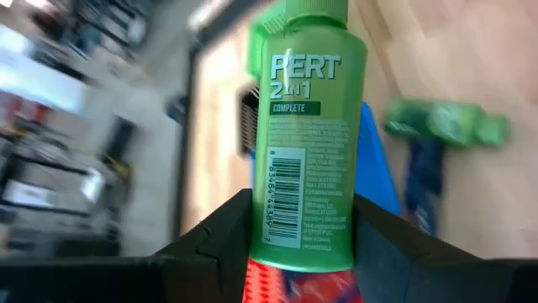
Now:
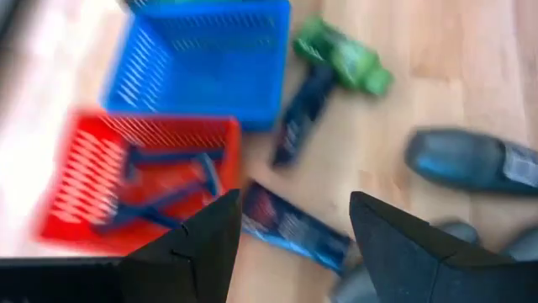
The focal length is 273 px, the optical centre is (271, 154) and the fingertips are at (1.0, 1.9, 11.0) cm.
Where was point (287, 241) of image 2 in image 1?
out of view
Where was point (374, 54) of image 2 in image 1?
[475, 106]
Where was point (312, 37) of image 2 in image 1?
[400, 116]
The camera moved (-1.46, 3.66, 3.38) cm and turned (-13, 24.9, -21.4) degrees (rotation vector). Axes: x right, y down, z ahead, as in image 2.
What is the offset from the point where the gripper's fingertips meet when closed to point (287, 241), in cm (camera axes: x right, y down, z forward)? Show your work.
Same point in image 1: out of view, so can't triangulate
Estimated depth ≈ 20.7 cm
Right of the camera = (x − centre x) × depth / focal length = (287 − 271) × 20.7 / 273 = 1.2 cm
Down from the camera = (y − centre y) × depth / focal length = (241 − 154) × 20.7 / 273 = 6.6 cm
From the fingertips = (right, down, depth) − fingertips = (1.2, 6.6, 20.7) − (1.0, 1.9, 11.0) = (0.2, 4.7, 9.7) cm
Between the fingers? no
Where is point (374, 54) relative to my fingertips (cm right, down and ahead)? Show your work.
Same point in image 1: (475, 106)
Lens distortion: small
With the camera's turn undone = (475, 106) rotated by (13, -24.9, 21.4) degrees = (347, 103)
Disparity in y = 103 − 54 = 49 px
Pixels from centre = 103 − 154 = -51 px
Depth = (focal length × move down − pixels from centre × move ahead) / disparity = (273 × 3.66 − (-51) × 3.38) / 49 = (999.18 − (-172.38)) / 49 = 1171.56 / 49 = 23.9 cm
Right of the camera = (x − centre x) × depth / focal length = (374 − 271) × 23.9 / 273 = 9.0 cm
Down from the camera = (y − centre y) × depth / focal length = (54 − 154) × 23.9 / 273 = -8.8 cm
From the fingertips = (right, down, depth) − fingertips = (9.0, -8.8, 23.9) − (1.0, 1.9, 11.0) = (8.0, -10.7, 12.9) cm
Between the fingers? no
